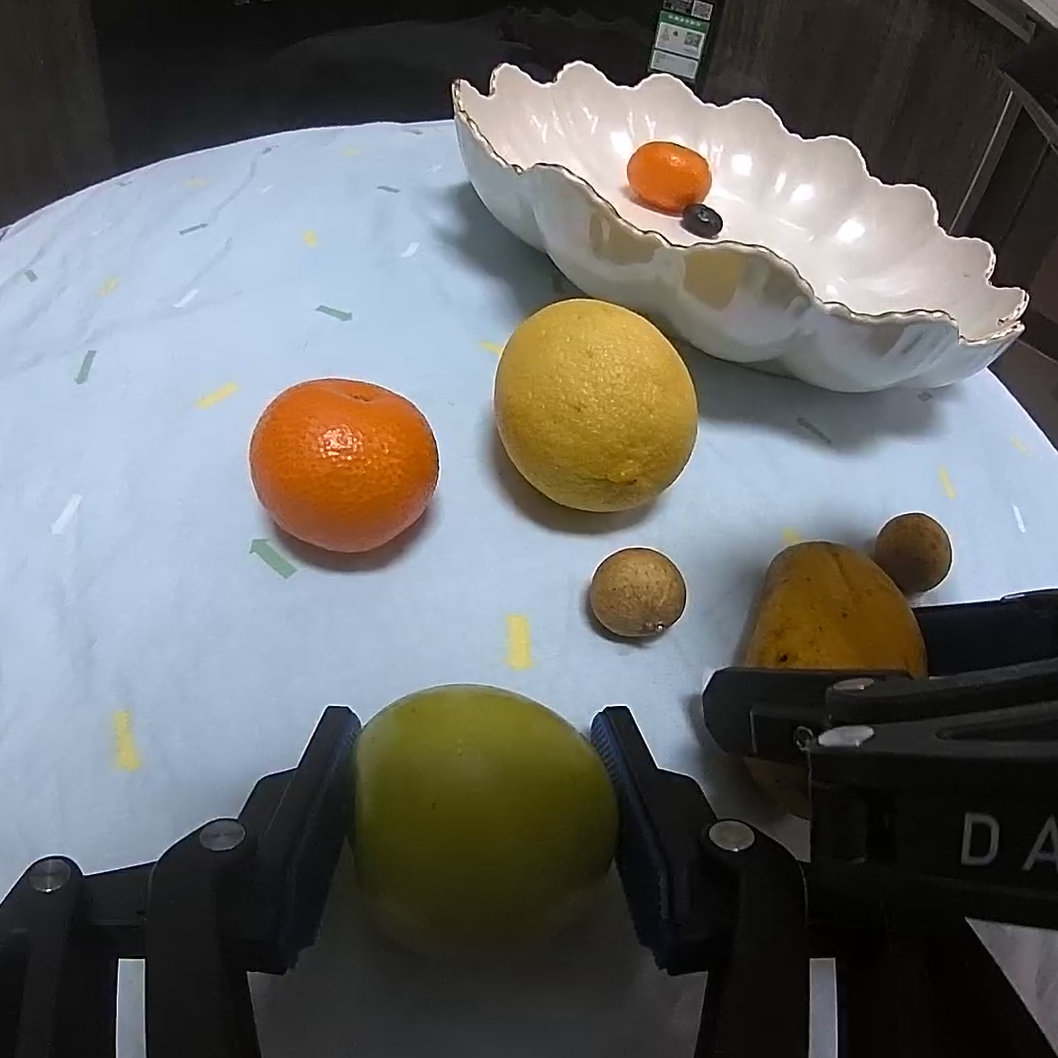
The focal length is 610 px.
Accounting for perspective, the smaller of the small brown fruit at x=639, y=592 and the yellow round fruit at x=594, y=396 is the small brown fruit.
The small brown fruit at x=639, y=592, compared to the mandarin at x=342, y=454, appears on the right side in the image.
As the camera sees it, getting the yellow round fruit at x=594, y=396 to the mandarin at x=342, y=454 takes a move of 5.7 cm left, 1.4 cm down and 0.3 cm back.
